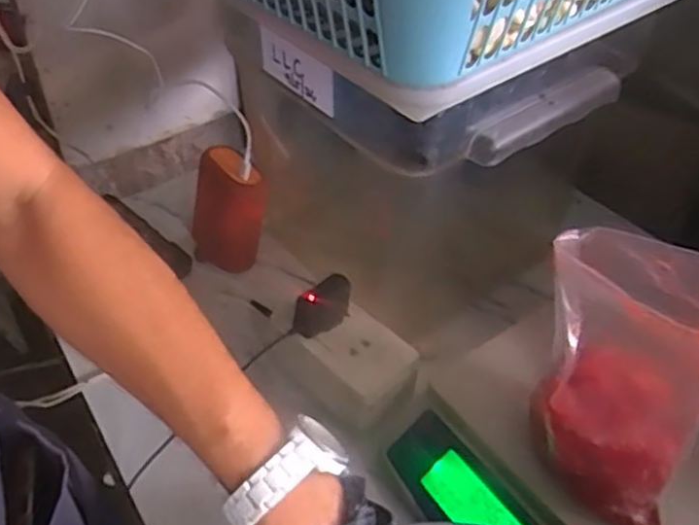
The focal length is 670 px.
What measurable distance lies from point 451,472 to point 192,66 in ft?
3.240

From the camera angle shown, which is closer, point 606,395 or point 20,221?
point 20,221

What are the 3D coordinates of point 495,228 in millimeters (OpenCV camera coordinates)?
(158, -42, 787)

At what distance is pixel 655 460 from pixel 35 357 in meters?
0.640

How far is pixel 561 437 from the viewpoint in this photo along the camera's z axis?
0.485 m

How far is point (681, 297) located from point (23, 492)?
1.313 ft

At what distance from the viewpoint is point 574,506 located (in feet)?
1.726

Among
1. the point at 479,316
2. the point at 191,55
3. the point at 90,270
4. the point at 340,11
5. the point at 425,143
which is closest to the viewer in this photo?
the point at 90,270

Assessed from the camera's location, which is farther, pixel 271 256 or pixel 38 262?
pixel 271 256

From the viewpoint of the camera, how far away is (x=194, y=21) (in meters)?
1.241

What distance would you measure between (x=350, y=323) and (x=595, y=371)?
0.223 m

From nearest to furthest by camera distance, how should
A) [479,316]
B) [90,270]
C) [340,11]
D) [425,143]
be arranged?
[90,270] → [340,11] → [425,143] → [479,316]

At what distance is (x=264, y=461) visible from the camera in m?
0.299

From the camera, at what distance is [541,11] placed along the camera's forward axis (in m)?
0.423

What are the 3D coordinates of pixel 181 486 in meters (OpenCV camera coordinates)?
(-0.142, 0.183, 0.568)

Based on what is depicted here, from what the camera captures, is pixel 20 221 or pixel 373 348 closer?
pixel 20 221

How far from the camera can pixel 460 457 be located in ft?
1.878

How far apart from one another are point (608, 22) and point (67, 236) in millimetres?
396

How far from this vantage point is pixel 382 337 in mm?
636

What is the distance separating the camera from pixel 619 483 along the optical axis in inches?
19.18

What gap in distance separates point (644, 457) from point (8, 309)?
0.664 metres

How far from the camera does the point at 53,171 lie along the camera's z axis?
31.1cm

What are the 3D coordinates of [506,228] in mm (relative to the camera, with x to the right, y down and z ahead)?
(168, -42, 784)
